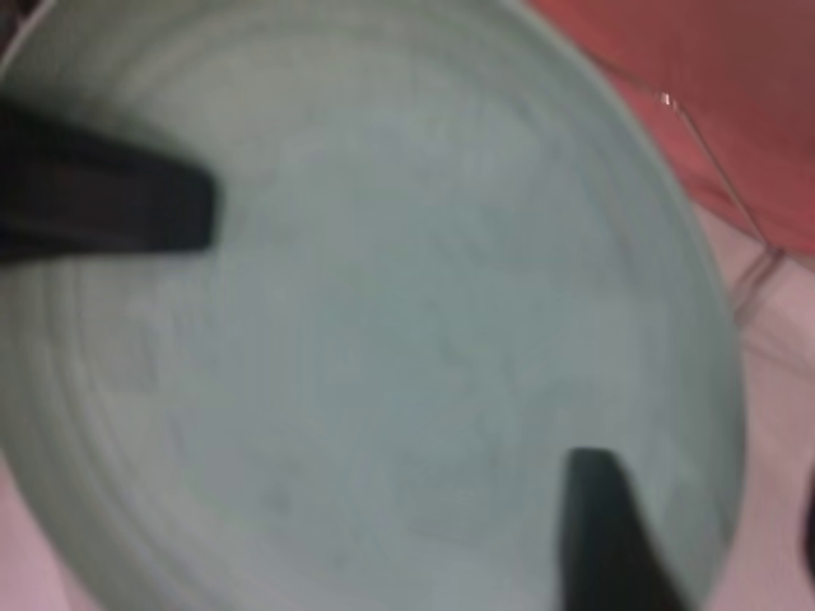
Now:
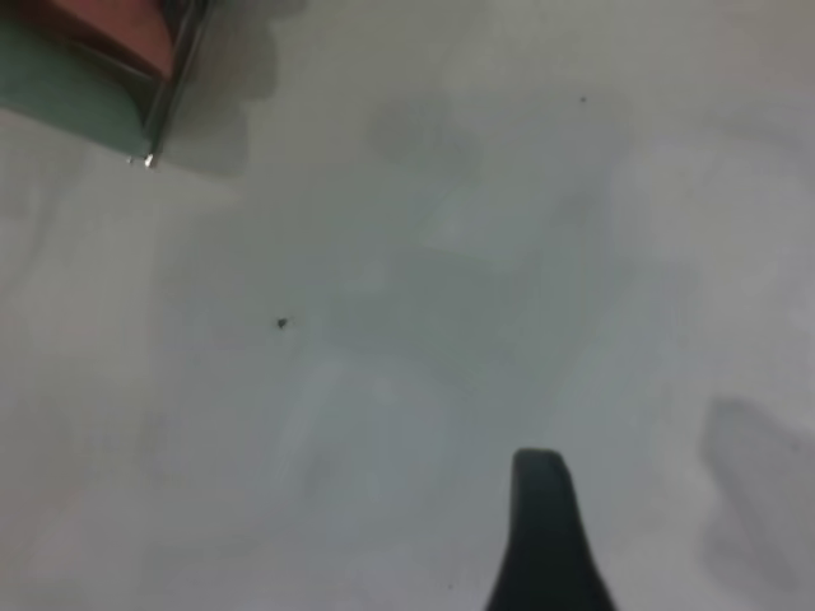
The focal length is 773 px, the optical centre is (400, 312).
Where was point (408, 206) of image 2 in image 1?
out of view
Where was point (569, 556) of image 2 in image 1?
on the gripper
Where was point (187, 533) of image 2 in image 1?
out of view
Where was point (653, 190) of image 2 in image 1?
out of view
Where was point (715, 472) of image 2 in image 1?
out of view
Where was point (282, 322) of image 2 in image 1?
out of view
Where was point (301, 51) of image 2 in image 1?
out of view
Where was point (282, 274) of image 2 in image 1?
out of view
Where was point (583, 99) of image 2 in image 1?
out of view
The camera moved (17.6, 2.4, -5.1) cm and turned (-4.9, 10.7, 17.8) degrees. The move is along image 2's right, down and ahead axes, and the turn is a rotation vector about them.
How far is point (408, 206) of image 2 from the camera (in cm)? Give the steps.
Match in image 1: out of view, so can't triangulate
Depth ≈ 30.4 cm
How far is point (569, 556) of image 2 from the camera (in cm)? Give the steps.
Match in image 1: it moves with the camera, so can't triangulate
Depth ≈ 9.3 cm
